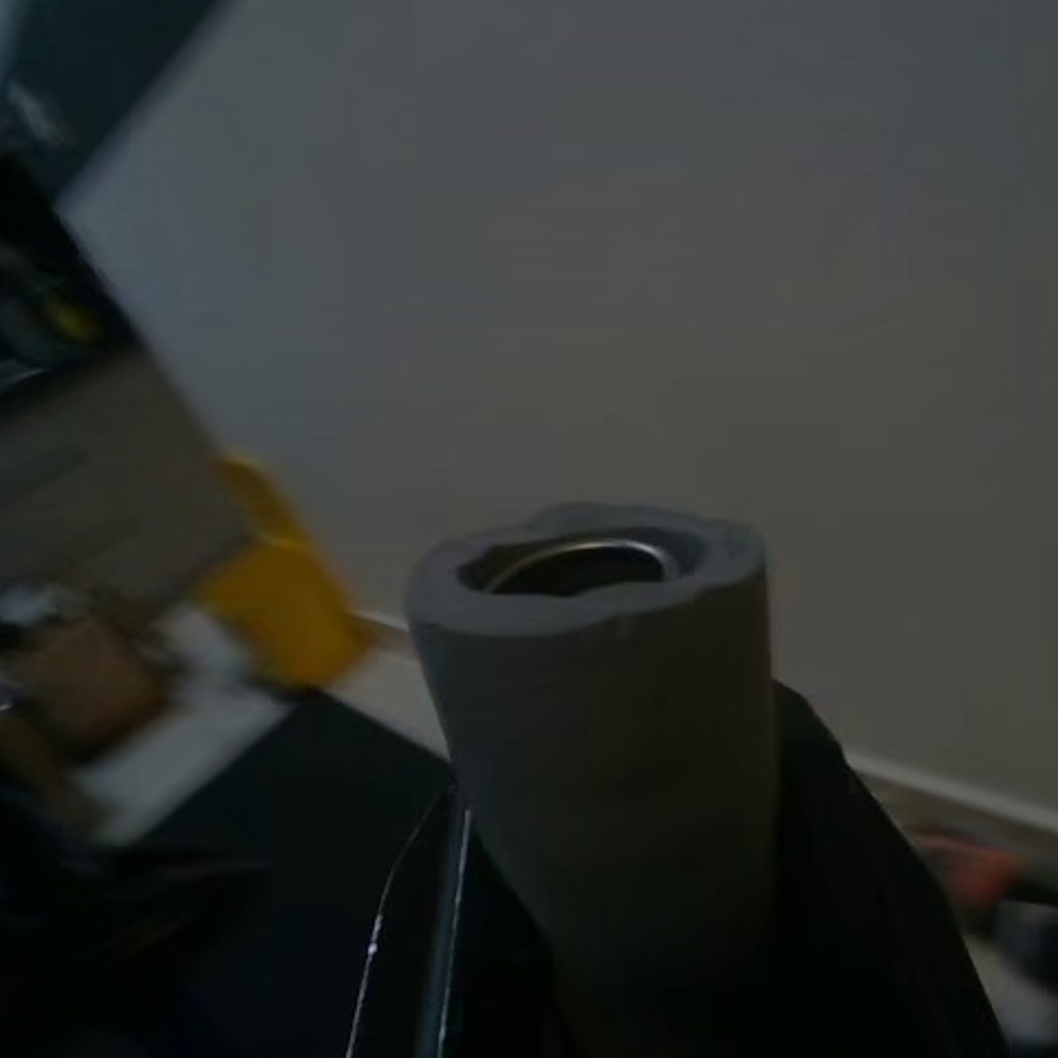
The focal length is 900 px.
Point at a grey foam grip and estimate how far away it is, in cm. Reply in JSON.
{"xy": [605, 710], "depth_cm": 6.0}
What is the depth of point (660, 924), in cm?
6.5
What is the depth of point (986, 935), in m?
0.657
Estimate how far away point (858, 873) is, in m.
0.062
